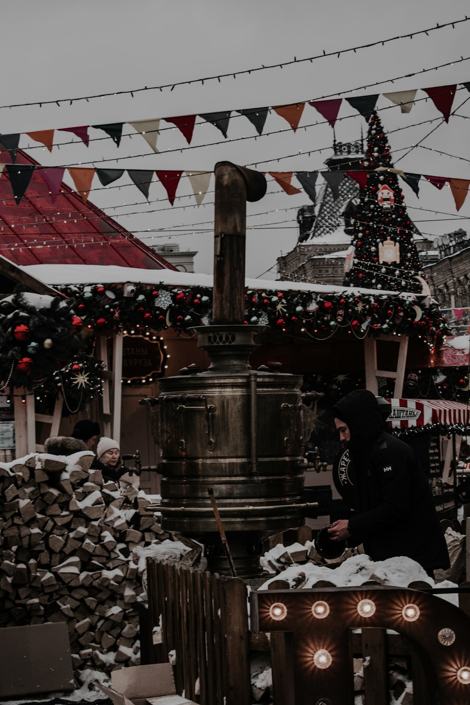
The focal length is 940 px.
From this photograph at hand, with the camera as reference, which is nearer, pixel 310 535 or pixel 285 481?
pixel 285 481

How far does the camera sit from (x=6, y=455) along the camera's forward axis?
10766 millimetres

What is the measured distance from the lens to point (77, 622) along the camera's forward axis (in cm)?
764

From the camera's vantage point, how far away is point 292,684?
398 cm

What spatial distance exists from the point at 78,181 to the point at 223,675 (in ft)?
24.8

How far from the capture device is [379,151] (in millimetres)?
26922

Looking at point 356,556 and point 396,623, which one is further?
point 356,556

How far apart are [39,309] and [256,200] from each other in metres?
1.84

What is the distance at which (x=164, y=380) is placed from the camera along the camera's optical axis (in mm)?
6184

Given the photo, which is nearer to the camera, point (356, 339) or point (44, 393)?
point (44, 393)

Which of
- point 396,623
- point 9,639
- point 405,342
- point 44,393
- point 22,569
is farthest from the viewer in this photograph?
point 405,342

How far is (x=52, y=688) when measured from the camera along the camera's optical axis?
6.43 meters

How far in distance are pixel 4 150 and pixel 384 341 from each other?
31.1 feet

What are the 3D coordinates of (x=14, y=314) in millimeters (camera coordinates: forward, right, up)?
(7117, -1664, 285)

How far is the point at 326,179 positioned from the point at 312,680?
7902 millimetres

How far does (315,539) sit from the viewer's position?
5.57 metres

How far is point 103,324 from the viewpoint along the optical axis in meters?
12.2

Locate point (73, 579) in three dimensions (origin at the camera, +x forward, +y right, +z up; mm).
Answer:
(7645, -1308, -1837)

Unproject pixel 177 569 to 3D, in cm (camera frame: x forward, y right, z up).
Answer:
(543, -33, -125)

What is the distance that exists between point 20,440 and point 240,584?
21.9 feet

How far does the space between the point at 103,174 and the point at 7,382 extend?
4496 mm

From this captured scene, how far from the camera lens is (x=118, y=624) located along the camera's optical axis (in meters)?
7.72

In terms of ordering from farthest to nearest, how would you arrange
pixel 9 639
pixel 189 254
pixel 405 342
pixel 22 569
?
pixel 189 254
pixel 405 342
pixel 22 569
pixel 9 639
